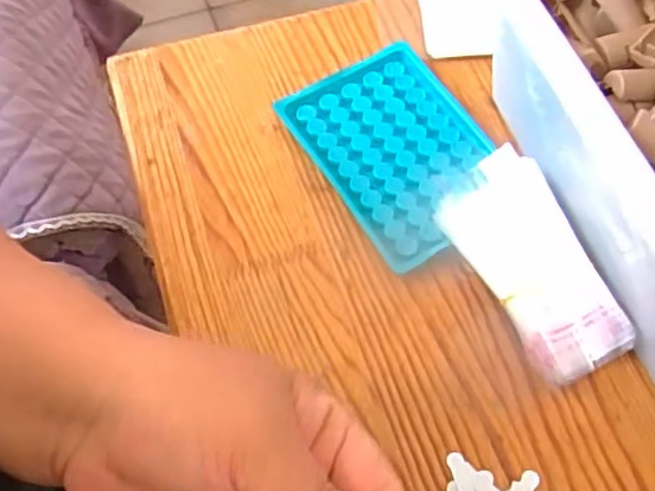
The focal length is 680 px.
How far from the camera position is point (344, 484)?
0.759 ft

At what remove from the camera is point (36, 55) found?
65.3cm

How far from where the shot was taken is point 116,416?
0.221 m

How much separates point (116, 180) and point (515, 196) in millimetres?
417

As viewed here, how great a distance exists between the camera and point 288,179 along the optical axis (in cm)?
39.4

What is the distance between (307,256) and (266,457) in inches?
6.64

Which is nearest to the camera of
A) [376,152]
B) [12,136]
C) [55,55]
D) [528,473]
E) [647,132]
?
[647,132]

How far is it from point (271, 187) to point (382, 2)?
0.514 feet

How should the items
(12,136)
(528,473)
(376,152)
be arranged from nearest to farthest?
1. (528,473)
2. (376,152)
3. (12,136)

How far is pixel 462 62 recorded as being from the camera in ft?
1.403

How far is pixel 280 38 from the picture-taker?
443 millimetres

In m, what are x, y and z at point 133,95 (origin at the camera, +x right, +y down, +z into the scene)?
(-0.117, -0.091, 0.427)

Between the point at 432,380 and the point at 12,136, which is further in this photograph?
the point at 12,136

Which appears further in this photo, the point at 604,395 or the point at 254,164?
the point at 254,164

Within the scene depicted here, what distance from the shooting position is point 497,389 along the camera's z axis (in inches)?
13.09

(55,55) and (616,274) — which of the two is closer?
(616,274)

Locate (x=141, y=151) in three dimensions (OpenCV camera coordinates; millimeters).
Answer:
(-106, -54, 406)

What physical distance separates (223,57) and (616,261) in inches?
10.42

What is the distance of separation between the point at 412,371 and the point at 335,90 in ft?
0.585

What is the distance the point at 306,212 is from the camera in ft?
1.257

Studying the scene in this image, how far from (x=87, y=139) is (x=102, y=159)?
0.076 ft

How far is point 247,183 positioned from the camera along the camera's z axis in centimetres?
39.5

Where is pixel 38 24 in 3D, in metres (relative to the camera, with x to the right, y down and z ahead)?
(-0.278, -0.215, 0.692)
